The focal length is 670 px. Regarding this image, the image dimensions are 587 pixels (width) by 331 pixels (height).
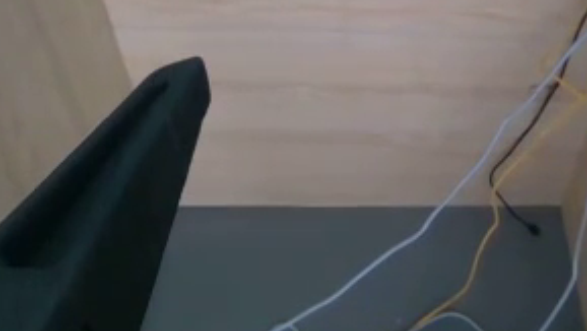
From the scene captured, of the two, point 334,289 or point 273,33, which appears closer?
point 273,33

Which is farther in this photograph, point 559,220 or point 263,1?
point 559,220

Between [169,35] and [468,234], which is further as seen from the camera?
[468,234]

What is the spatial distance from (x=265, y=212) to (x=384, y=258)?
0.826 ft

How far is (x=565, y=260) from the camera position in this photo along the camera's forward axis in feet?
3.969

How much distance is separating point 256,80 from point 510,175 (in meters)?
0.497

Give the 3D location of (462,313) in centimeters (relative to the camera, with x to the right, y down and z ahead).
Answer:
(29.8, 26.2, 118.5)

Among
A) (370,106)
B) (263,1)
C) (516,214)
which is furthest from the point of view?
(516,214)

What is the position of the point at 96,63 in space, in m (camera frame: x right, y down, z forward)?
(-0.262, -0.141, 0.986)

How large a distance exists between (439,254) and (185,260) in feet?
1.522

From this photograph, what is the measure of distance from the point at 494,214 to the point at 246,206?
48.1 cm

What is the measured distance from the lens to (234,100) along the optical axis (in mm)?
1137

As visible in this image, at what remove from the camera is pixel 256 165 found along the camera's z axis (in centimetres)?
126.4

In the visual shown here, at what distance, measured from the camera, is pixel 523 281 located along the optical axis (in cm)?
120.3

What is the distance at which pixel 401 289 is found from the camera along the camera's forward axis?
1226 mm

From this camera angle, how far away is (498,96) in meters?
1.066

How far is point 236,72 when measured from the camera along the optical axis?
108.6cm

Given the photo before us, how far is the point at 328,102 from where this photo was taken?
112.0 cm

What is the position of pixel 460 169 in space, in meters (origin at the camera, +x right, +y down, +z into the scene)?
(0.307, 0.010, 1.223)

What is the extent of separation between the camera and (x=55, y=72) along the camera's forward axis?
873 mm

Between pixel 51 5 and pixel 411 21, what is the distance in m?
0.466

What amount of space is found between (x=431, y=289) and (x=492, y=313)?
115mm

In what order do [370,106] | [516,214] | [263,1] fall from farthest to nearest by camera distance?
[516,214]
[370,106]
[263,1]
